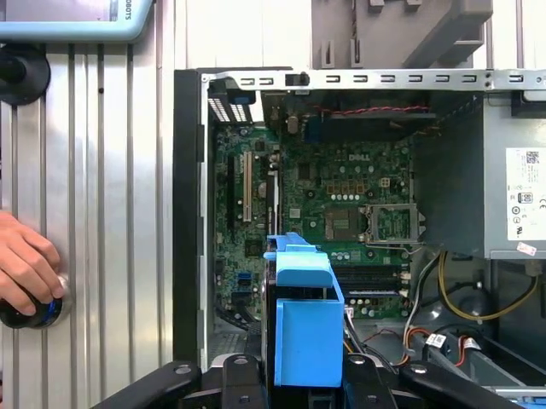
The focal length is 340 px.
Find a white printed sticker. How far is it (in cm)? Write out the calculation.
Location: (525, 162)
Edges: (525, 148), (525, 239)
Span in pixels = 239 - 148 = 91 px
True span ≈ 7.7 cm
Depth = focal length * true span / span in pixels = 340 * 7.7 / 91 = 28.8 cm
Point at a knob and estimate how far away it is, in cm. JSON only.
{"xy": [48, 314], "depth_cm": 42.1}
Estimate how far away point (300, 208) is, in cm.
42.7
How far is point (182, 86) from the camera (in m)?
0.272
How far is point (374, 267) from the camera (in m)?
0.418
